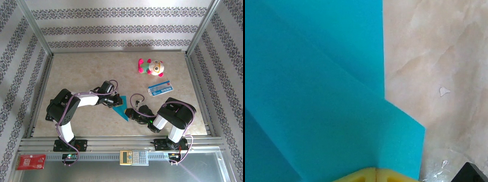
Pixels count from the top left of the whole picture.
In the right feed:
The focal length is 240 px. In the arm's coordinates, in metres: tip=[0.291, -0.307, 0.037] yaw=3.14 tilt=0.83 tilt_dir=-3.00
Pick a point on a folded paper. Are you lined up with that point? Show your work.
Folded paper: pixel (306, 98)
Spot straight below the gripper: (340, 157)
Offset right in the image ~ -0.019 m
Offset up in the image ~ 0.036 m
Image right, in the arm's axes = (cos(yaw), sin(yaw)) = (cos(3.14), sin(3.14)) = (-1.000, 0.002)
Image up, in the arm's axes = (-sin(yaw), cos(yaw)) = (-0.002, -1.000)
Move = offset right * image right + offset up * image up = -0.019 * (-1.000, 0.002) + 0.036 * (-0.002, -1.000) = (0.019, -0.036) m
Goal = tip + move = (0.291, -0.307) + (0.019, -0.036) = (0.310, -0.343) m
Length of the move = sqrt(0.019**2 + (-0.036)**2) = 0.041 m
Lined up (within 0.02 m)? 0.041 >= 0.02, so no
